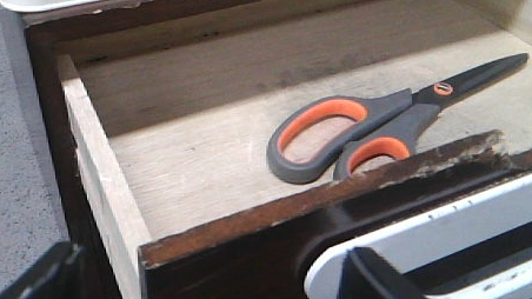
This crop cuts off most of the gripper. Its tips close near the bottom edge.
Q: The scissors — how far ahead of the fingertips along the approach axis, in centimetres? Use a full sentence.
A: Measured along the approach axis, the fingertips are short of the scissors by 18.4 centimetres.
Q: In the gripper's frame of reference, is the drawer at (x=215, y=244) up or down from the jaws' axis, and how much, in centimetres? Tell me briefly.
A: You'd move 2.3 centimetres down.
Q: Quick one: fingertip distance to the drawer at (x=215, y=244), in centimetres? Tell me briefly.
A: The drawer at (x=215, y=244) lies roughly 5.6 centimetres from the fingertips.
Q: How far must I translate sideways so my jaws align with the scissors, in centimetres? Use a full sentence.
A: Compared with the fingertips, the scissors sit off to the side by 9.3 centimetres to the right.
